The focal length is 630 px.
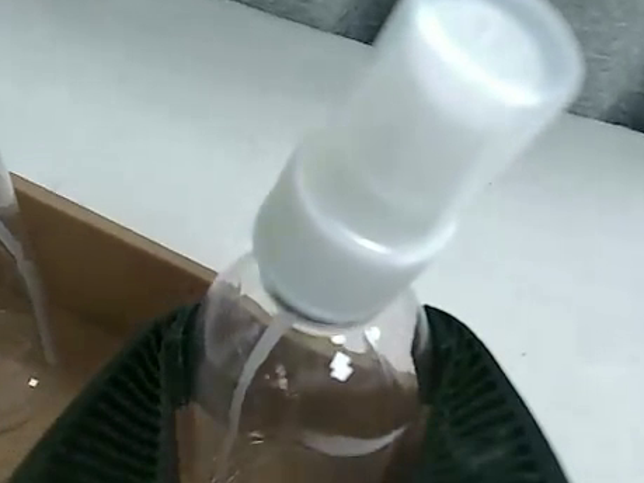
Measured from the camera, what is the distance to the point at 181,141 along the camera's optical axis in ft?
0.91

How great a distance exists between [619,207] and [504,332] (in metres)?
0.10

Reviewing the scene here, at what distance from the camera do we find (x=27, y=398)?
0.657 ft

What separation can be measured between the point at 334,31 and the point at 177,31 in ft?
0.27

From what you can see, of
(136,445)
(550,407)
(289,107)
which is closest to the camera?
(136,445)

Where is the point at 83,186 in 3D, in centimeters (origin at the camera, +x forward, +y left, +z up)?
(25.2, 9.5, 2.2)

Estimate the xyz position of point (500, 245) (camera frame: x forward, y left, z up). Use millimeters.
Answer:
(264, -74, -2)

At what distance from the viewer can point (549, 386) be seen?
22.4cm

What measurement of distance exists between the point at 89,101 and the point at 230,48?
0.08 m

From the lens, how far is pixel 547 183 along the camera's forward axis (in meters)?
0.29

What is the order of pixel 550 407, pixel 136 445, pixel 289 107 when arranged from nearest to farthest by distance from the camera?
1. pixel 136 445
2. pixel 550 407
3. pixel 289 107

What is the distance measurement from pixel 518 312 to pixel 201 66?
0.618ft

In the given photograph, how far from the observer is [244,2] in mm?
351

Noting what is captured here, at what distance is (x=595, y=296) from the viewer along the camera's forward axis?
0.25 m

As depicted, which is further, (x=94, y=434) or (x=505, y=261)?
(x=505, y=261)

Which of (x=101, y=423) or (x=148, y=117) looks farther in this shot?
(x=148, y=117)

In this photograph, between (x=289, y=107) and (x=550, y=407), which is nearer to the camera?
(x=550, y=407)

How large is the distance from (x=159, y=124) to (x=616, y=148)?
0.730 feet

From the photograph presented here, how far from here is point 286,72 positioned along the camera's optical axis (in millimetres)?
320

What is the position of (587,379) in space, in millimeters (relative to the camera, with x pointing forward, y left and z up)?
(229, -96, -50)

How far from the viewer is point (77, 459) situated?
0.292ft

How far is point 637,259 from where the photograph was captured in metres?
0.27

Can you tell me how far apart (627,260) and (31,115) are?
0.26 m
